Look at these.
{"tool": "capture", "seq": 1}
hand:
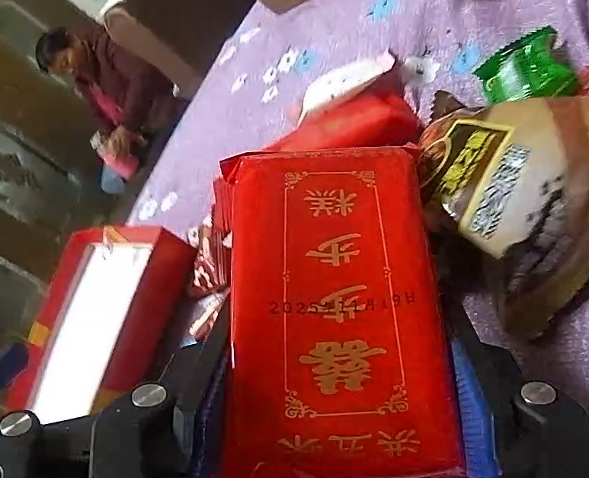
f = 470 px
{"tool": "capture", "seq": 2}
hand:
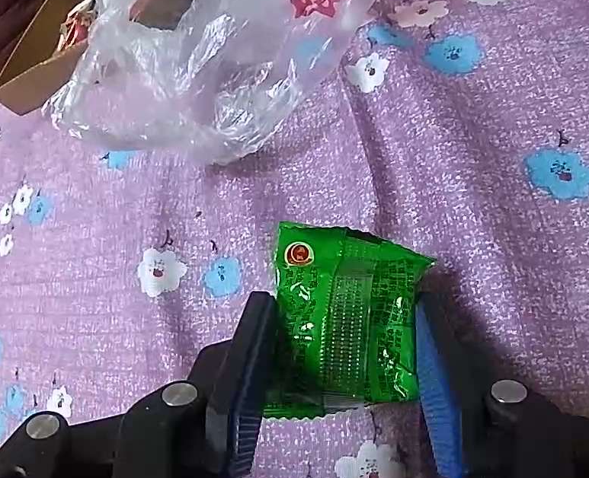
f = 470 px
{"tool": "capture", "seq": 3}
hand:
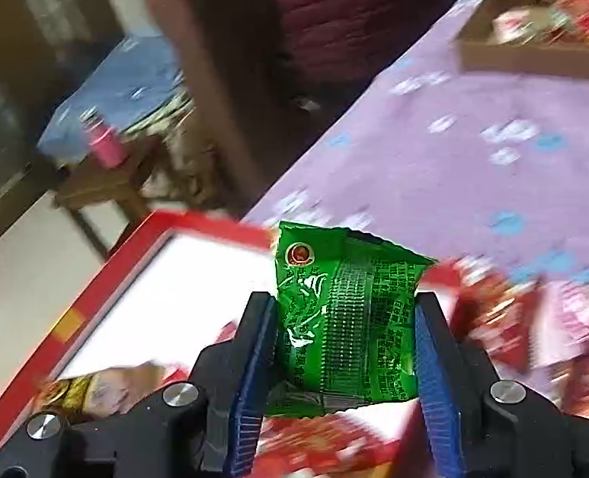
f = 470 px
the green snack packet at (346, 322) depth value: 10.9 centimeters
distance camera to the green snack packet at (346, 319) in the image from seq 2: 11.1 centimeters
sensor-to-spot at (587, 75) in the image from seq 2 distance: 13.9 centimeters
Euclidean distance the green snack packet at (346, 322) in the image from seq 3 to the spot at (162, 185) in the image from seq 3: 149.1 centimeters
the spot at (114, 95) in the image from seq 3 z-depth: 209.4 centimeters
